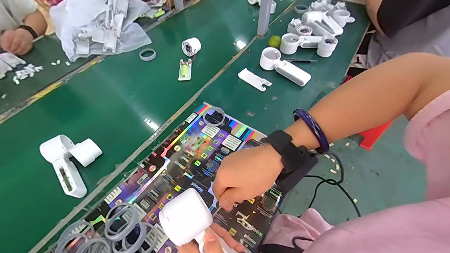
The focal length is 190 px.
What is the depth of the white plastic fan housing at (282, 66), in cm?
60.0
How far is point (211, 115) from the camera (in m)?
0.526
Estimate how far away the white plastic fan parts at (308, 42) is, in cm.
66.5
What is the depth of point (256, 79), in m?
0.600
